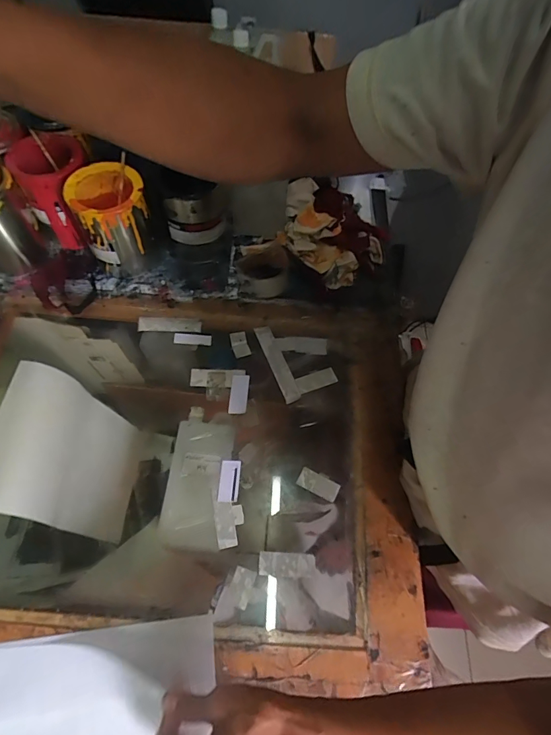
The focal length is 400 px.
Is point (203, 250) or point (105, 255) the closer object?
point (105, 255)

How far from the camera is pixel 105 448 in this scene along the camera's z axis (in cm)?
69.6

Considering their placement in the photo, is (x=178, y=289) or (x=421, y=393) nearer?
(x=421, y=393)

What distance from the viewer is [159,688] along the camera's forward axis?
1.387 ft

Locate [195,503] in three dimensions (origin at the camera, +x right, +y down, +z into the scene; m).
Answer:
(-0.118, 0.201, 0.585)

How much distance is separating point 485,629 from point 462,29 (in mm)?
559

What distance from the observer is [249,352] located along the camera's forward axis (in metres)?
0.637

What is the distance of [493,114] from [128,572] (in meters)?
0.996

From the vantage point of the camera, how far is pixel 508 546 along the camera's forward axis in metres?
0.305

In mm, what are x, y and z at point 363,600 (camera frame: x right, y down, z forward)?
(107, 283, 482)

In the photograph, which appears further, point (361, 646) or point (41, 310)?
point (41, 310)

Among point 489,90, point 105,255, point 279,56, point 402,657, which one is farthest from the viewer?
point 279,56

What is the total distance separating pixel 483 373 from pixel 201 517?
437 mm

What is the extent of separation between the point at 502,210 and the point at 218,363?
0.739m

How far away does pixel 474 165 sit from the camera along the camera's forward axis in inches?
11.51

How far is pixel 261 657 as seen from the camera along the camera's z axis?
1.476 feet

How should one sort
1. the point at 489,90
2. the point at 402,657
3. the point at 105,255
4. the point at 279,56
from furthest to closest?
the point at 279,56
the point at 105,255
the point at 402,657
the point at 489,90

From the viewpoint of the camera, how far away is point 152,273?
26.55 inches

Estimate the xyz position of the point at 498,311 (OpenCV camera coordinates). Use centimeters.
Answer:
(17.4, -4.3, 30.8)

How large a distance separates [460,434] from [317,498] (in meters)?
0.244

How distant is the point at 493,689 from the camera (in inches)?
12.97

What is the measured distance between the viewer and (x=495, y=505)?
1.033 feet

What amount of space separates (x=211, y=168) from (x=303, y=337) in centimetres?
36.7
